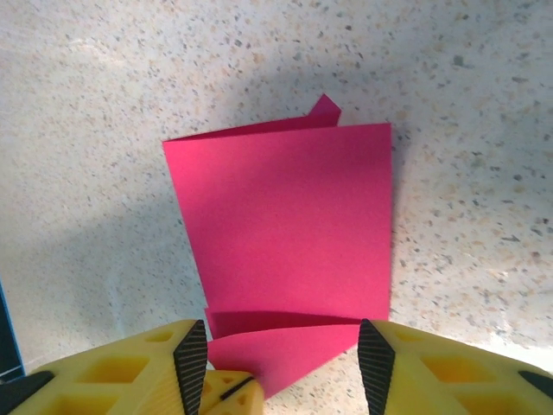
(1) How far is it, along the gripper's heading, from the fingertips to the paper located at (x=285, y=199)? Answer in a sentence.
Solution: The gripper's remaining advance to be level with the paper located at (x=285, y=199) is 56mm.
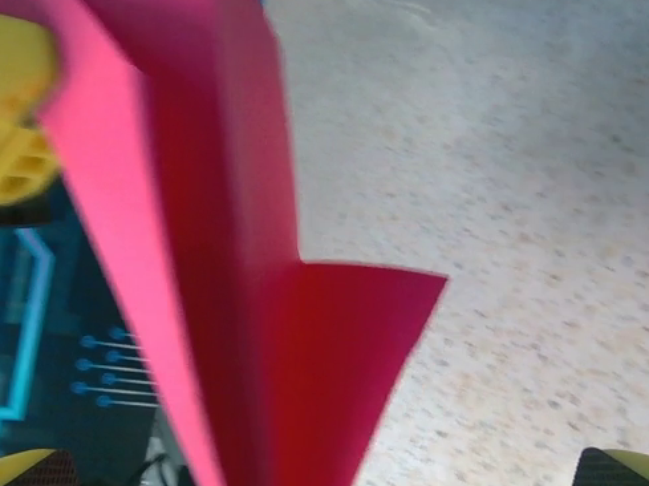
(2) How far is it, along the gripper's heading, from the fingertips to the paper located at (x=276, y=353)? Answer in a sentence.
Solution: The gripper's remaining advance to be level with the paper located at (x=276, y=353) is 33mm.
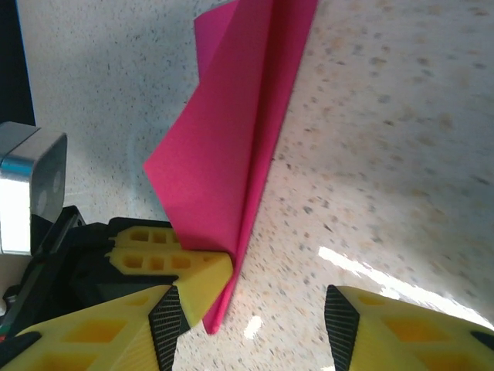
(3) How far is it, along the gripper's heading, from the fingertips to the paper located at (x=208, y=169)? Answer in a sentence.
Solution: The gripper's remaining advance to be level with the paper located at (x=208, y=169) is 58mm.
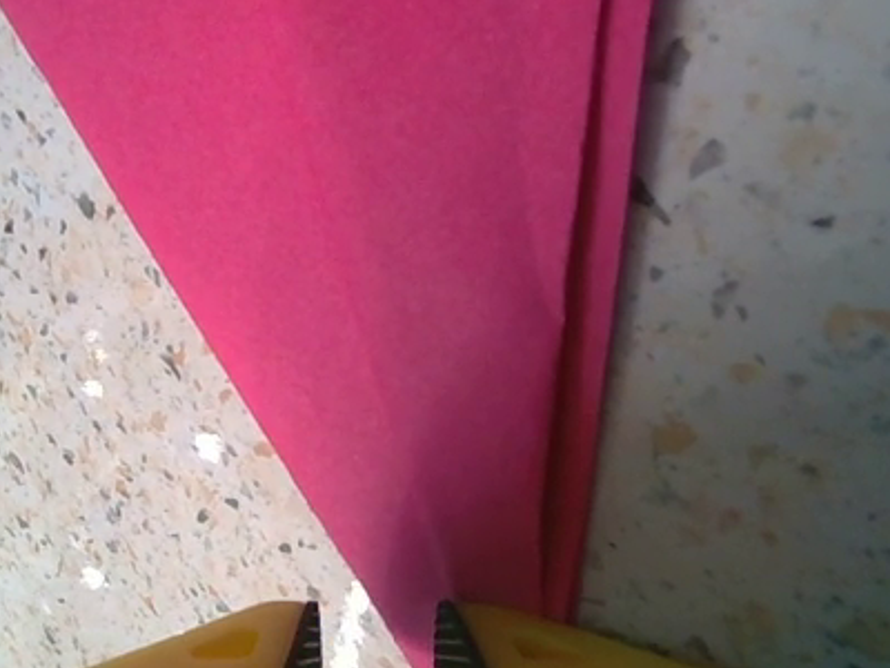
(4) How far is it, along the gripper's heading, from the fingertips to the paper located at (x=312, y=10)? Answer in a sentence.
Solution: The gripper's remaining advance to be level with the paper located at (x=312, y=10) is 15mm.
